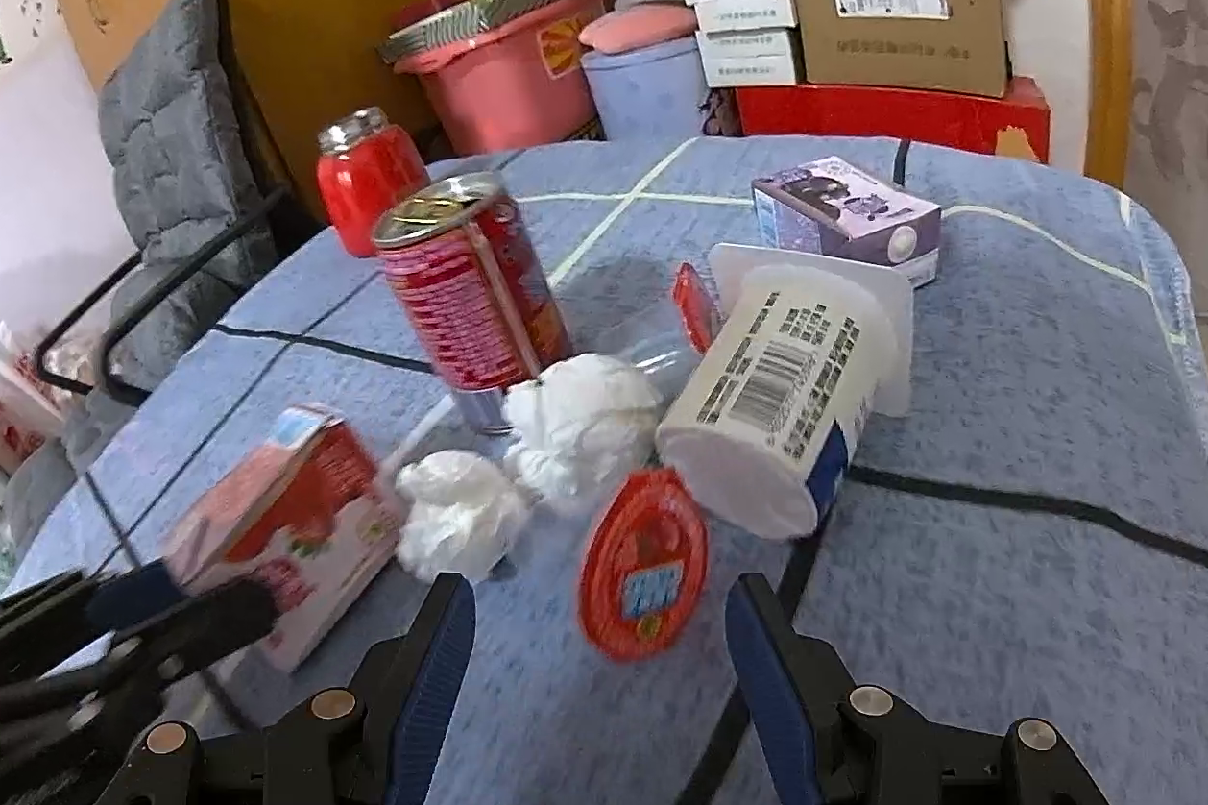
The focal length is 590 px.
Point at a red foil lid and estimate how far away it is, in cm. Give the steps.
Position in the image: (643, 563)
Opposite edges: (614, 661), (676, 474)
Apparent size = √((676 − 614)² + (661 − 474)²) = 197 px
Real size ≈ 4.6 cm
Distance from the camera = focal length × real size / apparent size = 590 × 4.6 / 197 = 13.8 cm
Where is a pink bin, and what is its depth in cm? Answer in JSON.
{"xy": [504, 75], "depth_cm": 66.7}
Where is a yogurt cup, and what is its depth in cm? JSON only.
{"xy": [779, 396], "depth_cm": 13.1}
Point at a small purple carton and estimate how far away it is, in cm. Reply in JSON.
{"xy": [850, 214], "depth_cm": 19.9}
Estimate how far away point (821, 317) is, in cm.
14.0
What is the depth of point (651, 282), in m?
0.263
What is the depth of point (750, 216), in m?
0.286
